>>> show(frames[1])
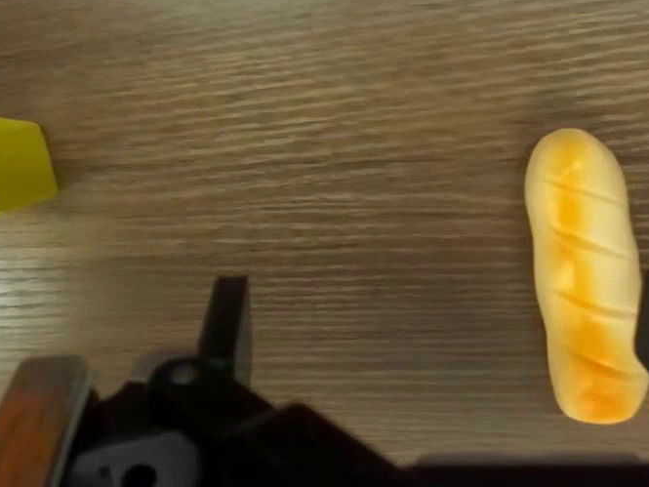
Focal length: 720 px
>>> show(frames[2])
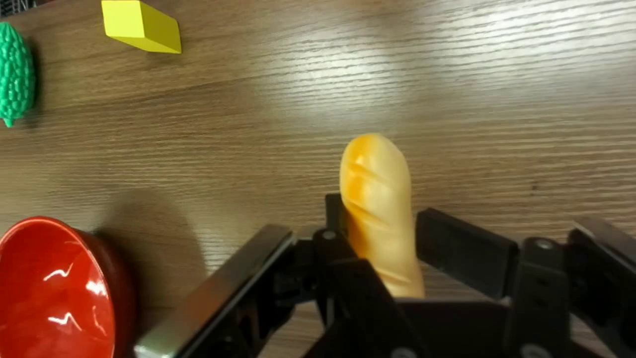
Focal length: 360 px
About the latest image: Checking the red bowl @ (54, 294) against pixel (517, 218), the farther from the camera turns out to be the red bowl @ (54, 294).
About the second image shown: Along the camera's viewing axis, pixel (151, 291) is 32.0 cm out.
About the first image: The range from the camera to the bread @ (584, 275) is 22.4 cm.
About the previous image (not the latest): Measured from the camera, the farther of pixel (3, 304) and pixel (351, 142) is pixel (3, 304).
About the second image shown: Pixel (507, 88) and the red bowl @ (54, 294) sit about 41.8 cm from each other.
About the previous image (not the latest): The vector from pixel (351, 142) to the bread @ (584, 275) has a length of 8.9 cm.
